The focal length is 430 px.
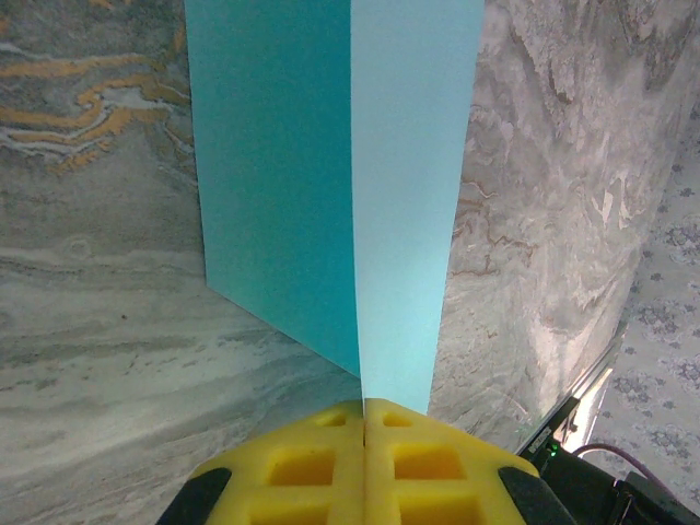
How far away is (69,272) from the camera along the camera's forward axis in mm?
75

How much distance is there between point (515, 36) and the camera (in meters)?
0.16

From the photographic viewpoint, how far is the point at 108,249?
0.08 meters

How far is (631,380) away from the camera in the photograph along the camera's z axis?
24.43 inches

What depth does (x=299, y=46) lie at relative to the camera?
0.07 m

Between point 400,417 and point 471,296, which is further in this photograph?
point 471,296

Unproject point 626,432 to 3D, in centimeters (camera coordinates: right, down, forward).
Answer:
(40.8, 25.5, 63.9)

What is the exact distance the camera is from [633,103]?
0.29m

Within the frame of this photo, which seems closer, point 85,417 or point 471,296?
point 85,417

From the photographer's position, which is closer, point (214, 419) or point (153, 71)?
point (153, 71)

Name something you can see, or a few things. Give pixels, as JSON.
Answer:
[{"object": "sheet", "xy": [361, 185]}]

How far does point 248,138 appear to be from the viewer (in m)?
0.08

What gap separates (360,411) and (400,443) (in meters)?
0.01

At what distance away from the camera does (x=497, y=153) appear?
0.17 meters

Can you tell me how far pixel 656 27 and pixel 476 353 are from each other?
0.802 feet

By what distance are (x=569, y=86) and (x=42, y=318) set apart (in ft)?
0.74

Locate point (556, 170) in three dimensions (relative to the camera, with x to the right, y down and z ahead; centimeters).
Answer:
(10.6, -4.9, 22.6)

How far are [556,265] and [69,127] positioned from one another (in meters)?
0.28
